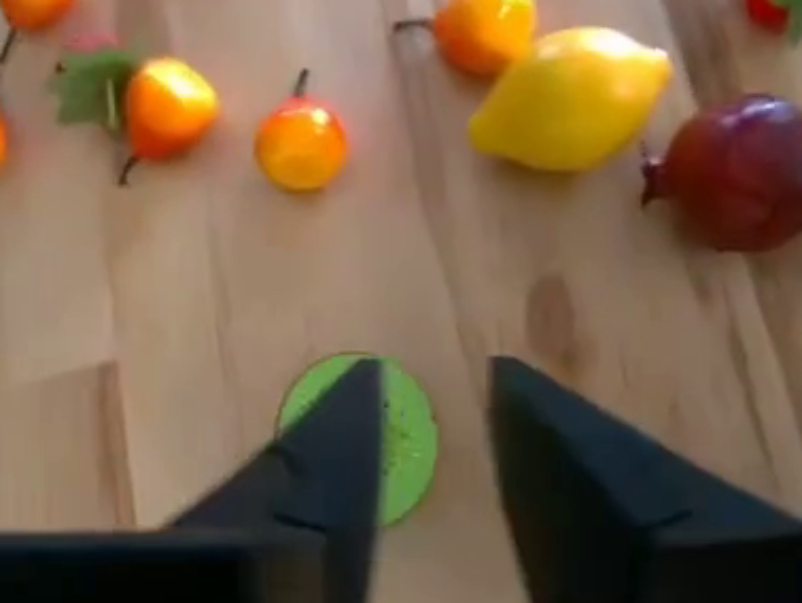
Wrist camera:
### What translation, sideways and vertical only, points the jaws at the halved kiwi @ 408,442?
0.3 cm left; 6.3 cm down

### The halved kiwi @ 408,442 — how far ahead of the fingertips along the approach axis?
approx. 7.1 cm

